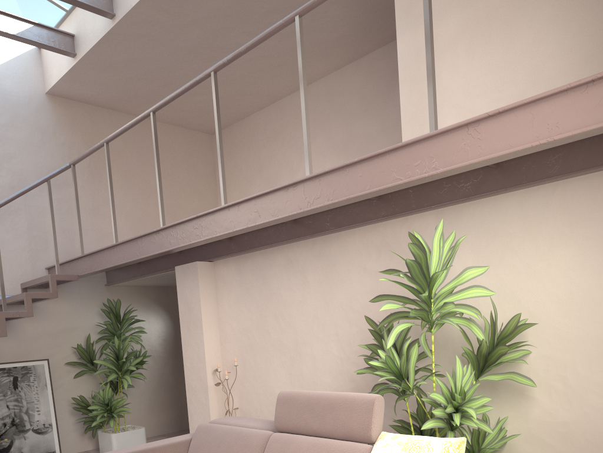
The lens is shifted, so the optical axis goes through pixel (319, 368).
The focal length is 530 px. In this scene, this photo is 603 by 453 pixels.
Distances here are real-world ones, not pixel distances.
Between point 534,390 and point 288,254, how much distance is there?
2.28 m

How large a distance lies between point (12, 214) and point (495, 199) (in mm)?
5369

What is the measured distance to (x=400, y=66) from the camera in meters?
3.63

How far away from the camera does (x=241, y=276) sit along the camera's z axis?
491 cm

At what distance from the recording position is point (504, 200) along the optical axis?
3133mm

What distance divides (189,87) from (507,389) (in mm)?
3156

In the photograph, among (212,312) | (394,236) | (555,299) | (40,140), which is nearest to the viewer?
(555,299)

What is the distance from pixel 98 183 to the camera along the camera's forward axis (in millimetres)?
6701

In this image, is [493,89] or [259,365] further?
[259,365]

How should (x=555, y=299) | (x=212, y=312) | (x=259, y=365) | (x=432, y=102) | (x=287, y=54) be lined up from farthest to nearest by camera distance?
(x=287, y=54), (x=212, y=312), (x=259, y=365), (x=555, y=299), (x=432, y=102)

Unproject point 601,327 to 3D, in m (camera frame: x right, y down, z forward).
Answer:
(1.50, -0.23, 2.84)

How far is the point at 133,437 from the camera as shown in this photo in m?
6.27

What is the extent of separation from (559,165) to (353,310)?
5.50 ft

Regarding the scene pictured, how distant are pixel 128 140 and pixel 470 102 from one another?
5.20 meters

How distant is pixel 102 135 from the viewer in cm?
674

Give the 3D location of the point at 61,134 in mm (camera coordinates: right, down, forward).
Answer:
(-3085, -2800, 6381)

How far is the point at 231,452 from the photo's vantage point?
347 cm

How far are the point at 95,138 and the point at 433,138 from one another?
553 centimetres

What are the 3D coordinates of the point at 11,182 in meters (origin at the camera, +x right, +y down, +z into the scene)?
(-3.46, -2.10, 6.00)

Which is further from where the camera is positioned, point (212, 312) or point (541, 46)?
point (212, 312)

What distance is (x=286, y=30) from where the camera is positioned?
17.3 ft

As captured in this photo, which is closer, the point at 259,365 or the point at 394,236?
the point at 394,236

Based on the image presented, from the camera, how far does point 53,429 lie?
618cm
